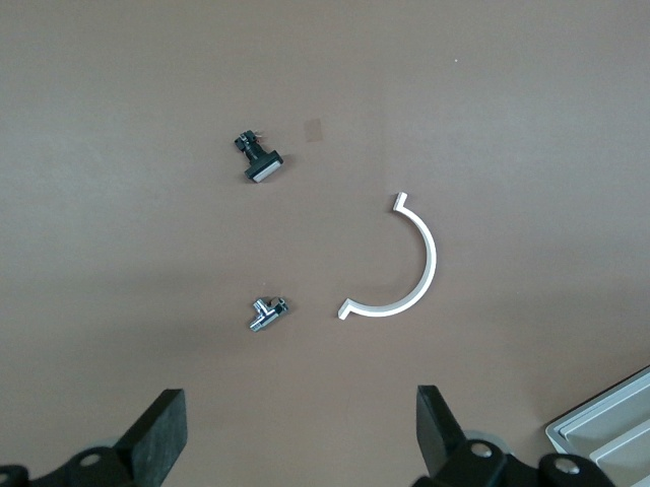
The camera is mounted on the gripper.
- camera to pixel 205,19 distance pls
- 516 mm
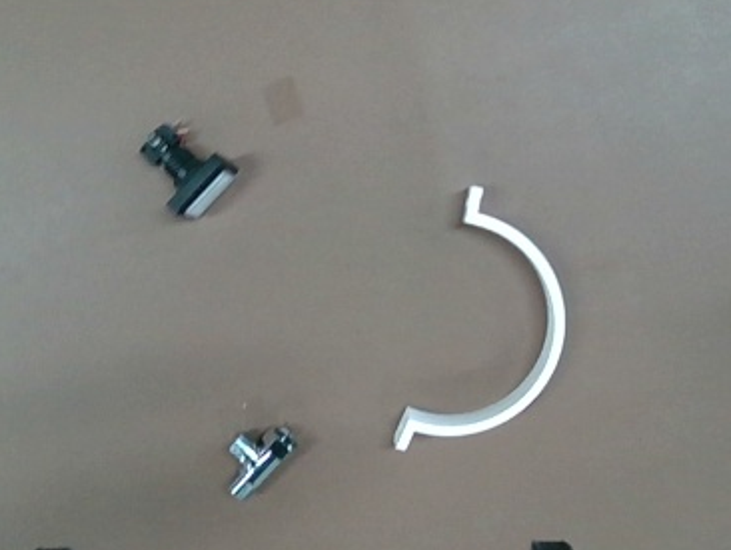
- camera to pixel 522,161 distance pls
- 549 mm
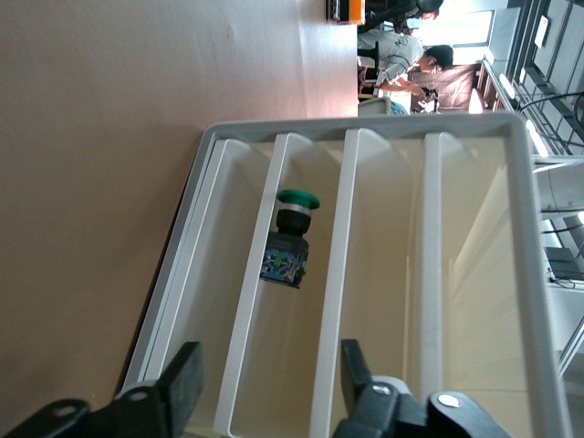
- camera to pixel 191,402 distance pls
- 141 mm
